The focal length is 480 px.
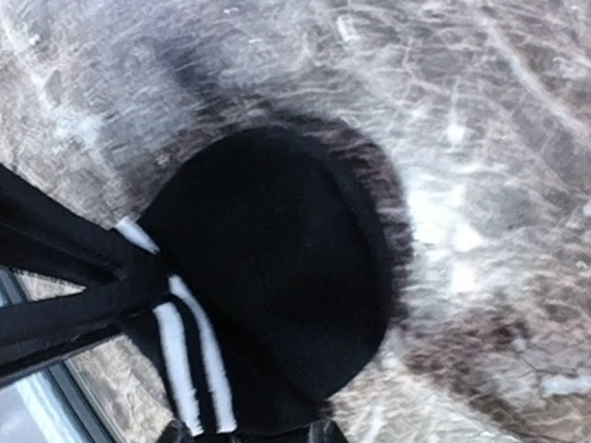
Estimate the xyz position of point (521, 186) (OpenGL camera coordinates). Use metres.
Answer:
(0.043, 0.007, -0.085)

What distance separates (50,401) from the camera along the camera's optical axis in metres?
0.268

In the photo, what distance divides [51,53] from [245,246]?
4.96 inches

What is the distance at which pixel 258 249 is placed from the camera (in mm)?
123

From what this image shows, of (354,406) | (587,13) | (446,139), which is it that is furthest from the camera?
(354,406)

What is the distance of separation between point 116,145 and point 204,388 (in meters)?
0.089

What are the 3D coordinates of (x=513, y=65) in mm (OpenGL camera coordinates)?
(40, 28, -80)

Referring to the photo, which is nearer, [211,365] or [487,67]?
[487,67]

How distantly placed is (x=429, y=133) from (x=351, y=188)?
0.021m

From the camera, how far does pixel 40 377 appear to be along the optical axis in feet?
0.900

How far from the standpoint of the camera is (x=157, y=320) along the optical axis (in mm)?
135

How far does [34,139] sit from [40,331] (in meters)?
0.125

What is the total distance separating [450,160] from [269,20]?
0.054 metres

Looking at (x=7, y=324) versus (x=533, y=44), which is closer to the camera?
(x=533, y=44)

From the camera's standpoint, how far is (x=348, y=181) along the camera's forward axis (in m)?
0.105

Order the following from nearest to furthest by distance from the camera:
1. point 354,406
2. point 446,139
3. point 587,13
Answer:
point 587,13 < point 446,139 < point 354,406

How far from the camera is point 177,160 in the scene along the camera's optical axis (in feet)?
0.461

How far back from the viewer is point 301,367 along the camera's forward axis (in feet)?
0.403

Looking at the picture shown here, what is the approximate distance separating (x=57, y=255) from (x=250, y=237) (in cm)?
6.4

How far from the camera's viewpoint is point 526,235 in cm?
8.6

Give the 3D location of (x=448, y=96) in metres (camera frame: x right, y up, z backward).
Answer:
(0.030, 0.024, -0.089)

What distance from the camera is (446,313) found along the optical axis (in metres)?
0.100
